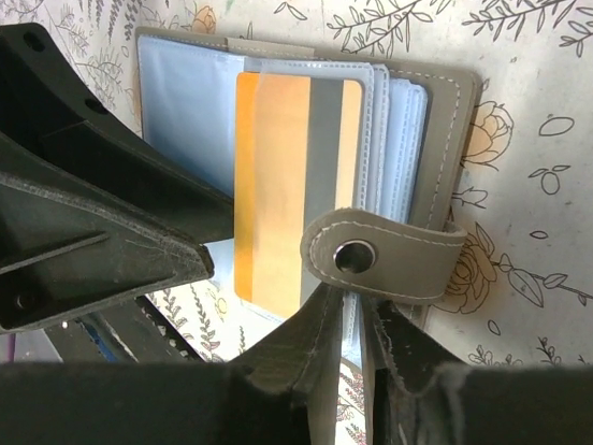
Query: Give the depth of the card holder at [452, 138] relative to the camera. Reply in plain English.
Result: 12.3 centimeters, roughly.
Query: For this photo, is pixel [323, 326] or pixel [68, 37] closer to the camera? Reply in plain English.
Result: Pixel [323, 326] is nearer.
Query: So how far away from us is pixel [435, 319] in this picture? Reply in plain English.
Result: Maybe 13.9 centimeters.
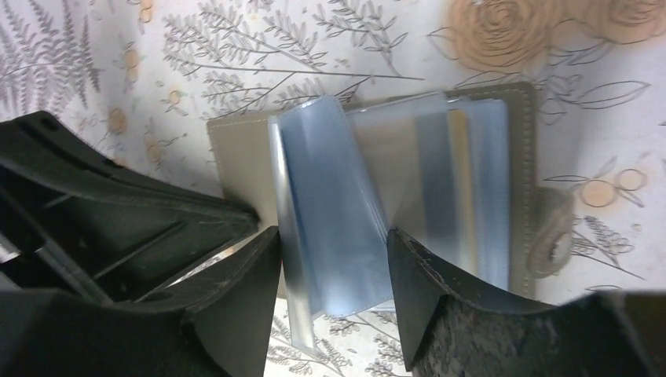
Query: Give the depth of pixel [455, 239] relative to the camera. Reply in plain English.
Result: 14.5 centimeters, roughly.
Query: For this photo, is pixel [206, 348] or pixel [642, 104] closer to the camera? Reply in plain English.
Result: Pixel [206, 348] is nearer.
Query: So how far away from us is the credit cards at [459, 184] in this picture? Reply in plain English.
Result: Maybe 14.0 centimeters.
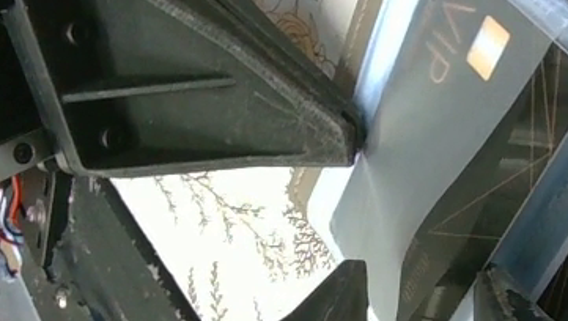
Query: Give the depth of the tilted dark card at [504, 186] relative to the camera. Reply in plain English.
Result: 13.4 centimeters, roughly.
Query: For this photo, is pixel [173, 117] or the grey VIP card at [449, 60] closer to the camera? Reply in plain English.
Result: The grey VIP card at [449, 60] is nearer.
Query: So how far away from us is pixel [521, 178] in this picture? Reply in plain English.
Result: Maybe 13.0 centimeters.
